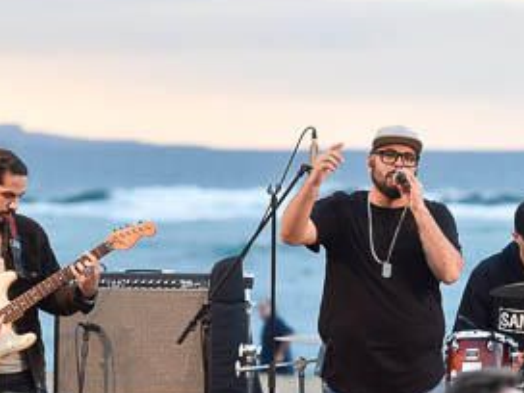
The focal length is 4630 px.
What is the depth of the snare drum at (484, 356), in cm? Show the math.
Edge pixels: (445, 361), (521, 352)
True span: about 32.0 cm
Apparent span = sqrt((521 - 445)^2 + (361 - 352)^2) = 77 px
Distance from the camera = focal length * true span / apparent span = 4630 * 32.0 / 77 = 1924.2 cm
